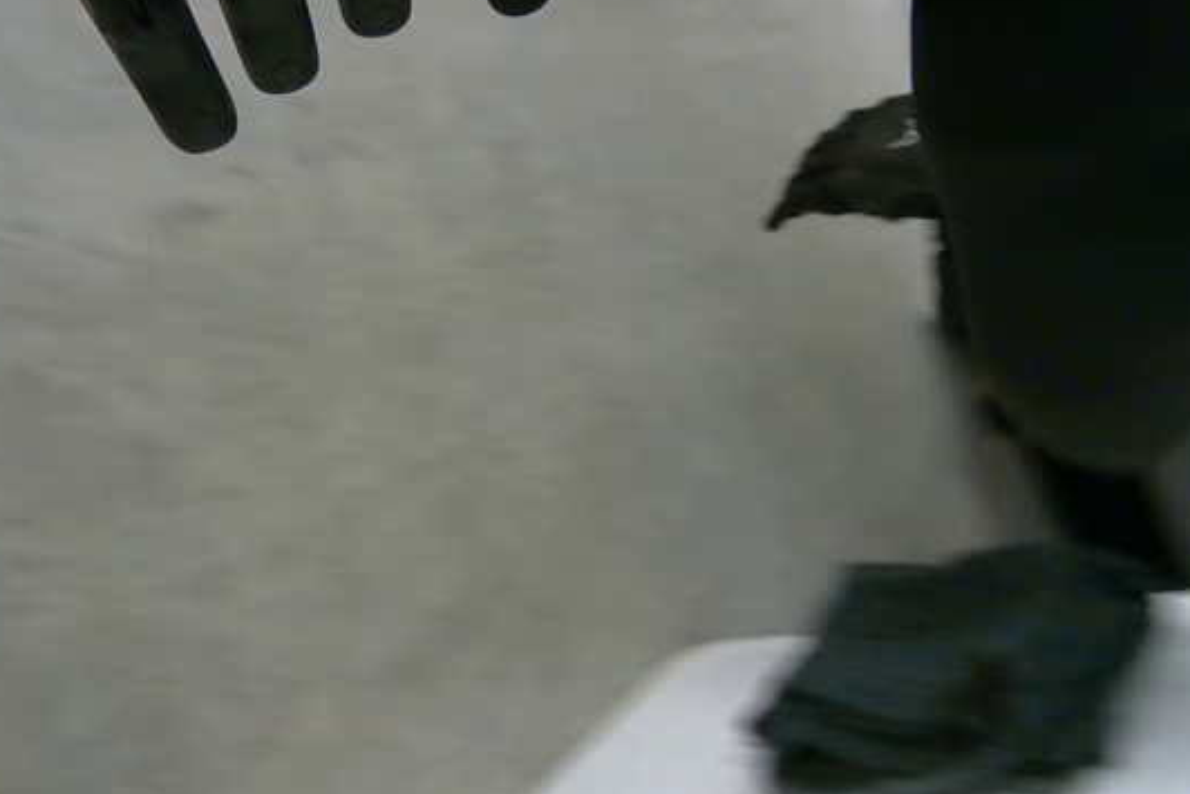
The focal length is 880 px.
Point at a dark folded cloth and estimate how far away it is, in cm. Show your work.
Pixel: (956, 681)
Endpoints: (765, 705), (1137, 656)
Span in the image = √((1137 - 765)² + (705 - 656)²) = 375 px
Real span ≈ 22.8 cm
Depth = focal length · real span / span in the image = 880 · 22.8 / 375 = 53.5 cm
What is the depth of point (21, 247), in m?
0.61
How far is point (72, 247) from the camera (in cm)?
63.4
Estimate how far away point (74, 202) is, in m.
0.65
